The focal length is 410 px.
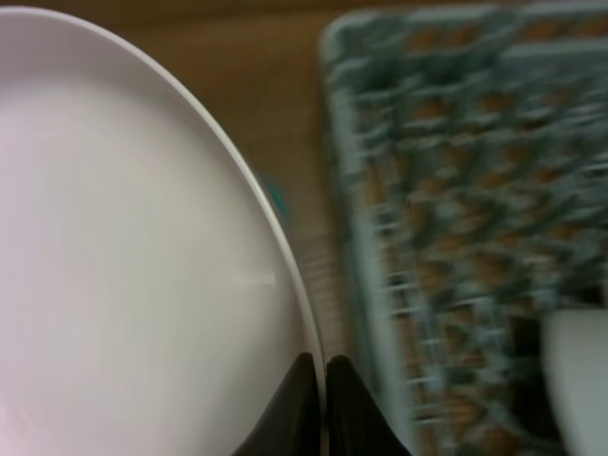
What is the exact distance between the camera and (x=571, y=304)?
1.029 ft

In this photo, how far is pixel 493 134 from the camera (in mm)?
363

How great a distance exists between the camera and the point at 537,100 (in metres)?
0.365

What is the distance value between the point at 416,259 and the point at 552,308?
11.3cm

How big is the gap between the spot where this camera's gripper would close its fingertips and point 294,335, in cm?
3.4

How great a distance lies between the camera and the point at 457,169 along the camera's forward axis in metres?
0.359

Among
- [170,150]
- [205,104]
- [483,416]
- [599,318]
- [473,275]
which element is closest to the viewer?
[170,150]

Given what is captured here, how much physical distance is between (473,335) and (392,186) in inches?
5.42

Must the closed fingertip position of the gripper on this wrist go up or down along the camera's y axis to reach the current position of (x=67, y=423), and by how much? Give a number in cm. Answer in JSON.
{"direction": "down", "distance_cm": 3.4}

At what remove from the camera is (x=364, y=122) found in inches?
14.65

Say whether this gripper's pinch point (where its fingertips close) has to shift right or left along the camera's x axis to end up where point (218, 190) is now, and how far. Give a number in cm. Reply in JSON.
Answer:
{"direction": "left", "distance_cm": 3.1}

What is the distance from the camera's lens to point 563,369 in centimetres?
22.0

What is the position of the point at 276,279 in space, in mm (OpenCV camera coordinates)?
(-8, 16, 130)

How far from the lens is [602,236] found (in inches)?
13.03

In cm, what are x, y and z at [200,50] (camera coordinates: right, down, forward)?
(-10.5, -18.3, 42.4)

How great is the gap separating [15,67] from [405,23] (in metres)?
0.267

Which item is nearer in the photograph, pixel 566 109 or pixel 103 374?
pixel 103 374

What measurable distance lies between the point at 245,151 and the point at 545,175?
0.886 feet

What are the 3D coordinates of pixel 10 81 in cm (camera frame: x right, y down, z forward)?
(-9.5, -4.8, 13.7)

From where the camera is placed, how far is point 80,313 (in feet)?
0.482

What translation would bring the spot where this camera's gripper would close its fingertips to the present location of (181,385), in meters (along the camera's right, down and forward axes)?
(-0.045, 0.019, 0.046)

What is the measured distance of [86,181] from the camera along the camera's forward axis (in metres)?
0.142

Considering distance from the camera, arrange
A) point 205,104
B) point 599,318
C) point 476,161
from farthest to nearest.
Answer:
point 205,104, point 476,161, point 599,318

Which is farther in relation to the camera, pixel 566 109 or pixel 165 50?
pixel 165 50

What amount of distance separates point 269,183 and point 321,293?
11.0 centimetres

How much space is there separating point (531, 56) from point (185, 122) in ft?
1.153

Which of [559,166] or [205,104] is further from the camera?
[205,104]
